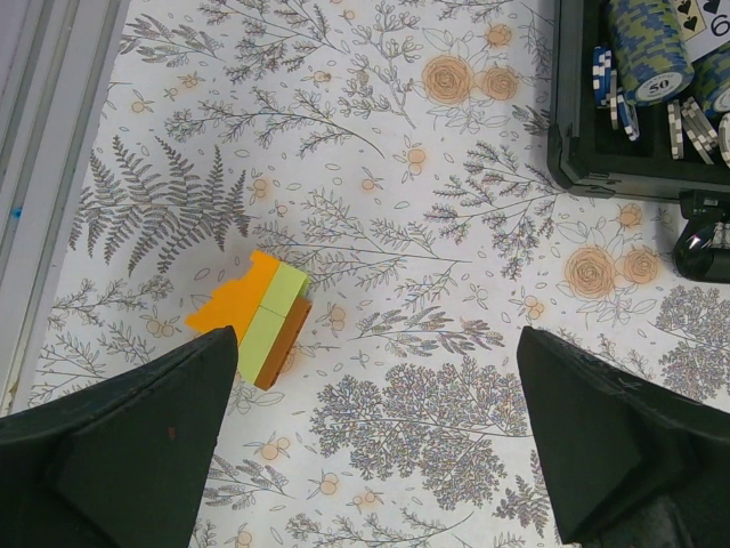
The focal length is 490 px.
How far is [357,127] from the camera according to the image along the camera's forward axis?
1.203ft

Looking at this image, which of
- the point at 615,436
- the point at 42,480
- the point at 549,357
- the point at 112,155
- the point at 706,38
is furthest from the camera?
the point at 112,155

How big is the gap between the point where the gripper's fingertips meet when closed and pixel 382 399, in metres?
0.210

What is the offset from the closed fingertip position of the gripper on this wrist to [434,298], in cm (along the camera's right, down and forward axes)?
(4.6, -0.2, 20.6)

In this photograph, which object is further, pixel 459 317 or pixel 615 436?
pixel 459 317

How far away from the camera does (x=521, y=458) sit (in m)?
0.346

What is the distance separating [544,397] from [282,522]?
0.900 ft

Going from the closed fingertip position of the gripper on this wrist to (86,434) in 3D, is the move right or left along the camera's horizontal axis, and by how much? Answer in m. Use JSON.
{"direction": "left", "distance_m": 0.047}

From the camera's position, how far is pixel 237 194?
1.180ft

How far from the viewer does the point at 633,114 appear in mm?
323

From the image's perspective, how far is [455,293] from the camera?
14.02 inches

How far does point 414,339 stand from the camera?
352 millimetres

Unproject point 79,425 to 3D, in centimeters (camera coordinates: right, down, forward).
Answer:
(-4.4, 2.3, 7.6)

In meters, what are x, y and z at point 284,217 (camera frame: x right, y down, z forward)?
(-0.058, -0.041, 0.359)

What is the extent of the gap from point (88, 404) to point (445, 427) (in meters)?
0.294

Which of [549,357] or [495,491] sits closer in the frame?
[549,357]

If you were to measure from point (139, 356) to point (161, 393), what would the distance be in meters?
0.275

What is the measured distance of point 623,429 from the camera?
0.083m

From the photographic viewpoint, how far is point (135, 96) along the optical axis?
366mm

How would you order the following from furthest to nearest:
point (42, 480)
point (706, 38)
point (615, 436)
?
1. point (706, 38)
2. point (615, 436)
3. point (42, 480)

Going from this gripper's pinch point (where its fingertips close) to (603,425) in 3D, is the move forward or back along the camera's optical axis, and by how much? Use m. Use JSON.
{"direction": "back", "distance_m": 0.058}

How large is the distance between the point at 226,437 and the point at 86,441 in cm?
28.7

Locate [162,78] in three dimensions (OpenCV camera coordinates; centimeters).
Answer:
(-14.9, -14.4, 36.7)

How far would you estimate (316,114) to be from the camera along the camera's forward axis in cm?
36.7

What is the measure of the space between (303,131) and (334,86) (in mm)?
42

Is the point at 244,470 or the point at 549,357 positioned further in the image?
the point at 244,470

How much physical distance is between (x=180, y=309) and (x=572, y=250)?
0.289 meters
